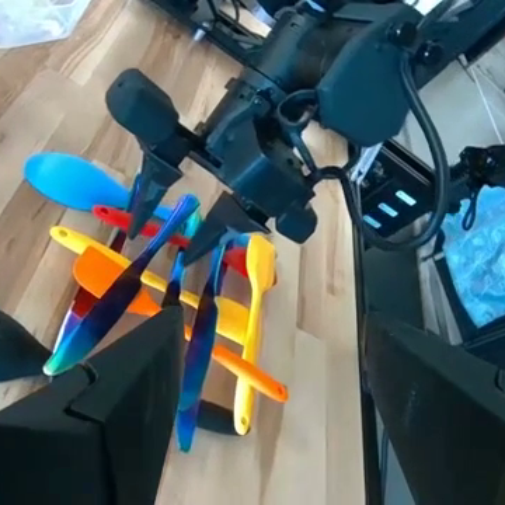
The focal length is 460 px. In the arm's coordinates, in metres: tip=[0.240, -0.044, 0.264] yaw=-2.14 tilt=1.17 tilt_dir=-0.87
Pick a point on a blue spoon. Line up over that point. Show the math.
Blue spoon: pixel (76, 180)
Where the gripper would land: below the picture
Gap right in the picture ~ -0.030 m
Gap up in the picture ~ 0.274 m
Picture right, in the arm's axes = (cos(yaw), sin(yaw)) = (cos(-2.14), sin(-2.14)) = (-0.539, -0.842)
Picture up, in the arm's axes = (-sin(yaw), cos(yaw)) = (0.842, -0.539)
Move = gap right * picture right + gap up * picture up = -0.030 * (-0.539, -0.842) + 0.274 * (0.842, -0.539) = (0.247, -0.122) m
New position = tip + move = (0.240, -0.044) + (0.247, -0.122) = (0.487, -0.166) m
Distance to move = sqrt(0.247**2 + (-0.122)**2) = 0.275 m
Already lined up (within 0.02 m)? 0.275 >= 0.02, so no
